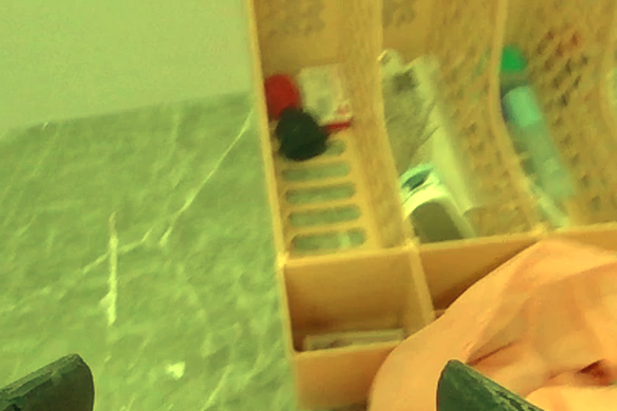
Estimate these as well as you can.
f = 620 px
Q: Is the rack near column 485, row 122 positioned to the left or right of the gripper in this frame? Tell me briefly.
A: Right, as far as I can tell.
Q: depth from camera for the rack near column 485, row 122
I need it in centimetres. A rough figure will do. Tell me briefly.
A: I'd estimate 45 centimetres.
